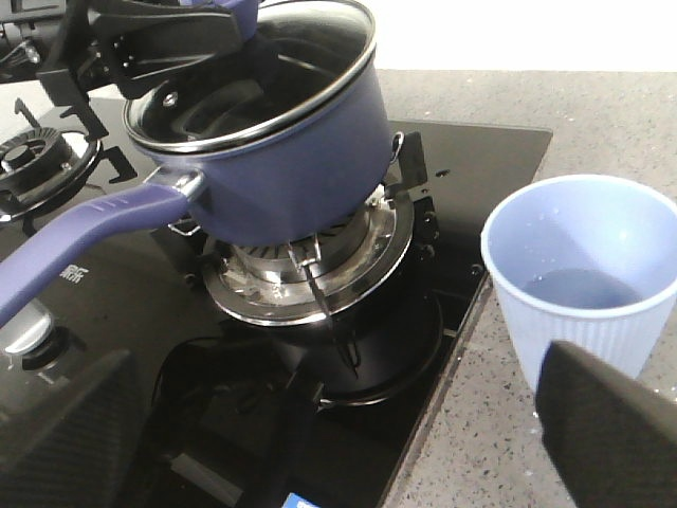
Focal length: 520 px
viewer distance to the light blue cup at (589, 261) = 274 millimeters.
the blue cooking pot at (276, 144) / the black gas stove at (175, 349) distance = 194 millimeters.
